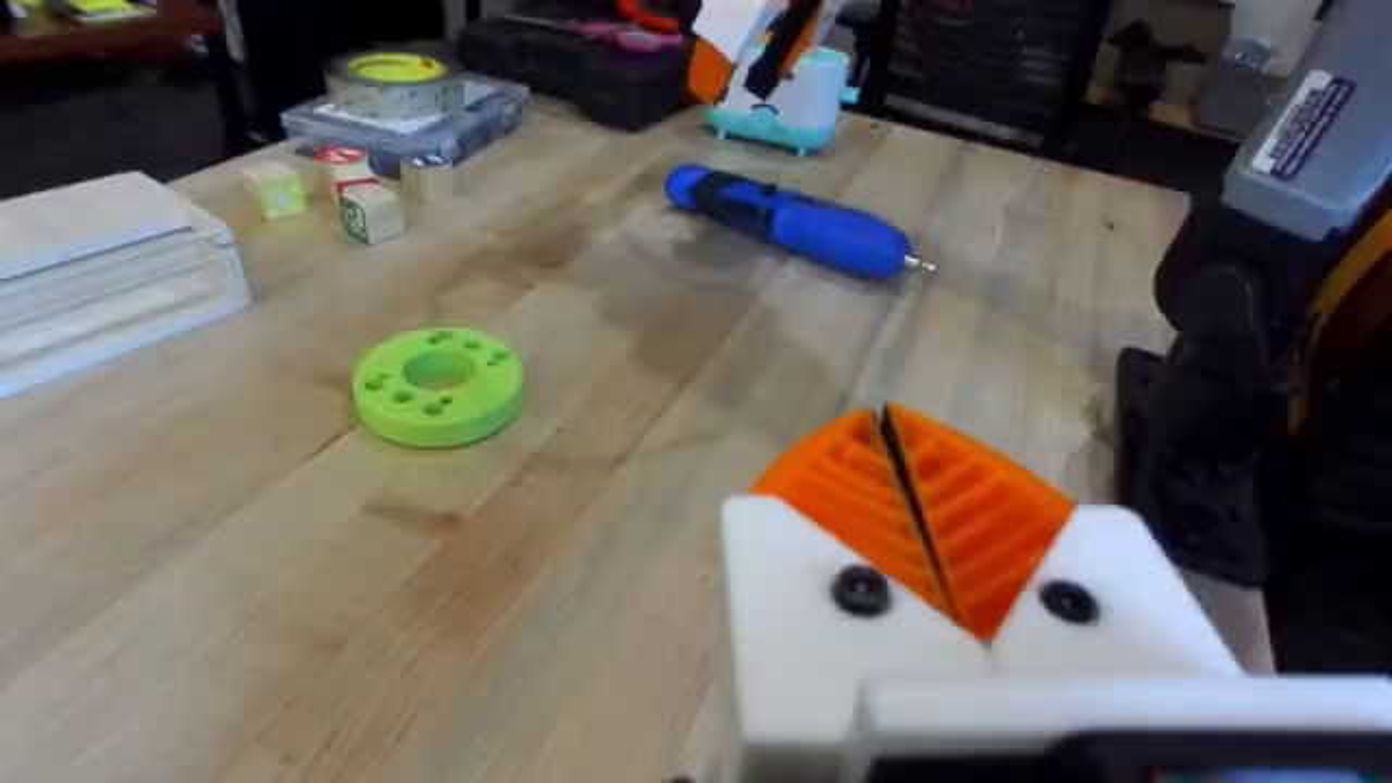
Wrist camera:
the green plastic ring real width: 8.6 centimetres
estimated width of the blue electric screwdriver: 4.4 centimetres
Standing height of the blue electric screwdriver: 4.1 centimetres
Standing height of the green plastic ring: 2.0 centimetres
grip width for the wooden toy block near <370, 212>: 4.2 centimetres
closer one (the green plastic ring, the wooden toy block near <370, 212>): the green plastic ring
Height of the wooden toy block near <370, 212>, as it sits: 3.1 centimetres
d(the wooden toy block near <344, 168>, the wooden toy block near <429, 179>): 6.0 centimetres
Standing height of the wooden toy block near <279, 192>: 3.0 centimetres
